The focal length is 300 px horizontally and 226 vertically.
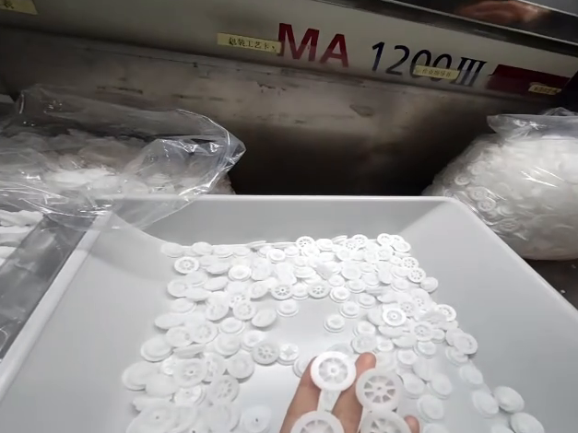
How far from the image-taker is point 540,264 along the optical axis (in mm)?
442

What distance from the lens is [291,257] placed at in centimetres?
41.9

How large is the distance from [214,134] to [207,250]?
7.78 inches

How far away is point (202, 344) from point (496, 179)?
44.8 cm

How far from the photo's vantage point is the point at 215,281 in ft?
1.236

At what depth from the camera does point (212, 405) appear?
26.0cm

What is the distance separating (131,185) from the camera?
391 millimetres

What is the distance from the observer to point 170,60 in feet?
1.322

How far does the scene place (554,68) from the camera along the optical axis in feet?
1.449

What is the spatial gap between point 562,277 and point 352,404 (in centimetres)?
51.2

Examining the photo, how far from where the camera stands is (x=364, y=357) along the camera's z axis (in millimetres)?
182

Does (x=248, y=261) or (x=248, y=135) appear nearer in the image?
(x=248, y=261)

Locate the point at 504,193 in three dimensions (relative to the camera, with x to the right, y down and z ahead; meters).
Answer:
(0.301, -0.044, 0.371)

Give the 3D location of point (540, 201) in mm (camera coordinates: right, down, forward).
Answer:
(322, -26, 333)

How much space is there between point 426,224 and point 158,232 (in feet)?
1.224

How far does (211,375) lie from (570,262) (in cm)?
60.2

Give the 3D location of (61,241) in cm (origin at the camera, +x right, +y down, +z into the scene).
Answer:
(-21.1, 3.2, 32.0)

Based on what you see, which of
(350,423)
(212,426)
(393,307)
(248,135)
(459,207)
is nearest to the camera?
(350,423)

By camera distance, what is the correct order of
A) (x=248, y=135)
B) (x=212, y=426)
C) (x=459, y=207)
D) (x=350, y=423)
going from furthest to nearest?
(x=248, y=135) → (x=459, y=207) → (x=212, y=426) → (x=350, y=423)

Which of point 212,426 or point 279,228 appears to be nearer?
point 212,426

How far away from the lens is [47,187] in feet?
1.144

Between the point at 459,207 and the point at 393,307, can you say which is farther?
the point at 459,207

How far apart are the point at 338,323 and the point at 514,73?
1.928ft
